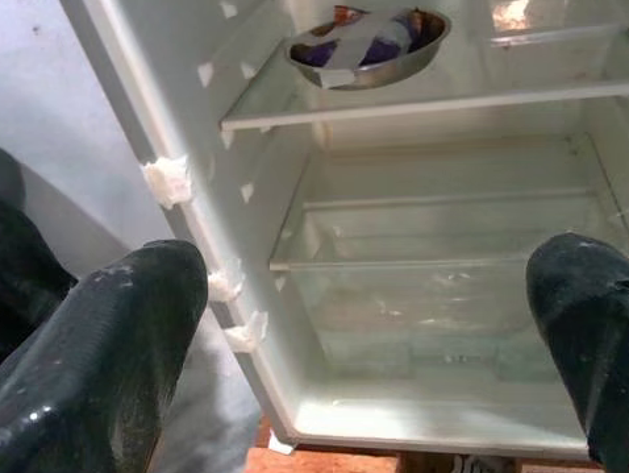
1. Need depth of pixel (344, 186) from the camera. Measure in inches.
29.5 inches.
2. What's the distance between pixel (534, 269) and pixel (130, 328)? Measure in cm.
7.1 centimetres.
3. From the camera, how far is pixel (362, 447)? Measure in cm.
69.9 centimetres.
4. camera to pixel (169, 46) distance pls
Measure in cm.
44.2 centimetres.
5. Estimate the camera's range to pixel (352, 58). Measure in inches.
19.7 inches.
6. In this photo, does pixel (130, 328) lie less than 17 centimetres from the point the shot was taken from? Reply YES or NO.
YES.
